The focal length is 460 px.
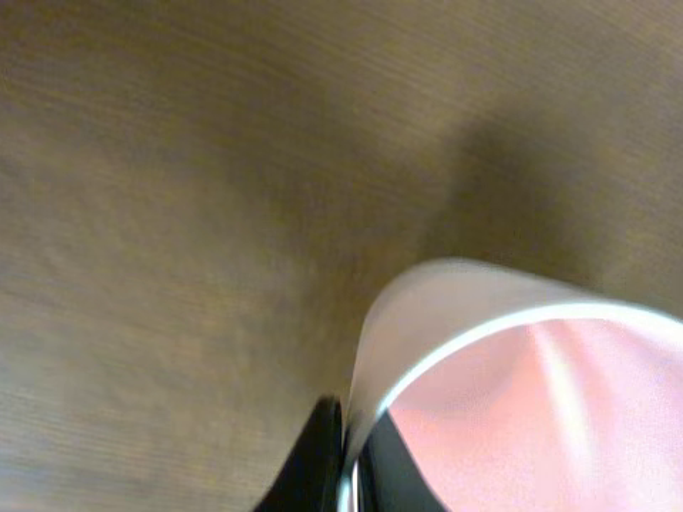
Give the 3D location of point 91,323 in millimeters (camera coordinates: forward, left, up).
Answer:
(164, 88, -24)

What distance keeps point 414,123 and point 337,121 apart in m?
0.030

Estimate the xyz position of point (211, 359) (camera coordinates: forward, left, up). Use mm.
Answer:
(173, 48, -38)

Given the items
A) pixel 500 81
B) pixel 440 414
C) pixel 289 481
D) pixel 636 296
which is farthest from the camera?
pixel 636 296

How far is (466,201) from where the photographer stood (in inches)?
7.23

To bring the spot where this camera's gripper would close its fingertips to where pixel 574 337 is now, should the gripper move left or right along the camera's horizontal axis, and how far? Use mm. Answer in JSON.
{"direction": "right", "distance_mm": 56}

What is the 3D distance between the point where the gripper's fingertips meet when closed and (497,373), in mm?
46

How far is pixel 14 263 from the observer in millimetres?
157

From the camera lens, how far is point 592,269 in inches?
7.80

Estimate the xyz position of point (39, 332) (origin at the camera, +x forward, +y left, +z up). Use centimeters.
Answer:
(16.1, 10.4, -2.6)

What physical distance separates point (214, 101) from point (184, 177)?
2.8 cm

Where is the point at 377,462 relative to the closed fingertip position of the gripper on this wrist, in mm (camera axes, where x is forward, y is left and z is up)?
(-30, -3, 4)

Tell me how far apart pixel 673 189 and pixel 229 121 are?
0.632 ft

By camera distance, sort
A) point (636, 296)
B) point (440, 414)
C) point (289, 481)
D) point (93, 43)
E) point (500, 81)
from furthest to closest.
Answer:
point (636, 296) > point (500, 81) > point (93, 43) > point (440, 414) > point (289, 481)

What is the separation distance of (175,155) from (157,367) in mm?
77

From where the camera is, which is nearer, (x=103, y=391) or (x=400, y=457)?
(x=400, y=457)

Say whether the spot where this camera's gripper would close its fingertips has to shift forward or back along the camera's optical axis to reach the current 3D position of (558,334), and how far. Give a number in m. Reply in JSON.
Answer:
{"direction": "forward", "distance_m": 0.020}

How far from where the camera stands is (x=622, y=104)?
7.52 inches

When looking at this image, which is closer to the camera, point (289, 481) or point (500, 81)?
point (289, 481)

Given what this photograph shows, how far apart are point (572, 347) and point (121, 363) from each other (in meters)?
0.148

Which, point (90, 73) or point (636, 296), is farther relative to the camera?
point (636, 296)

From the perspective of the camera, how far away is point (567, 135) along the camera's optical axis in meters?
0.188

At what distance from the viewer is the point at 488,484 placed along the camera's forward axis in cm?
10.4

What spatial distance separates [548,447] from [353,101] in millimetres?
128

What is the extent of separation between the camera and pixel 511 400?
115 mm

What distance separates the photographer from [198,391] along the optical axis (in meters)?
0.174

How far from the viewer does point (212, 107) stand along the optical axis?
16.2 cm
